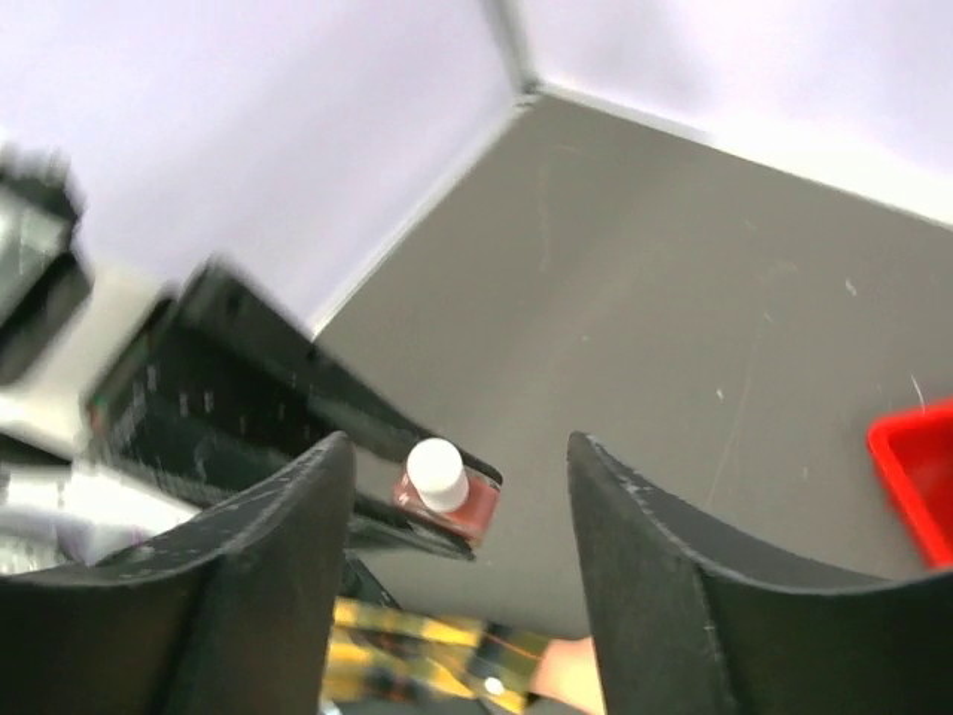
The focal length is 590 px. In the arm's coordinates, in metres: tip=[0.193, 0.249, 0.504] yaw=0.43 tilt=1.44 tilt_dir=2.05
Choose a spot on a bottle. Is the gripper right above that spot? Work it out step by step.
Bottle: at (438, 487)
Where the gripper would land: (630, 647)
Error right in the image: about -0.018 m
Error up in the image: about -0.001 m
Image right, in the arm's axes = (cos(yaw), sin(yaw)) = (cos(0.43), sin(0.43)) = (0.909, 0.417)
Image up, in the arm's axes = (-sin(yaw), cos(yaw)) = (-0.417, 0.909)
Move = error right * image right + error up * image up = -0.018 * (0.909, 0.417) + (-0.001) * (-0.417, 0.909) = (-0.016, -0.008) m
New position = tip + move = (0.193, 0.249) + (-0.016, -0.008) = (0.177, 0.241) m
Distance to move = sqrt((-0.016)^2 + (-0.008)^2) = 0.018 m
Lined up (within 0.02 m)? 0.018 < 0.02, so yes
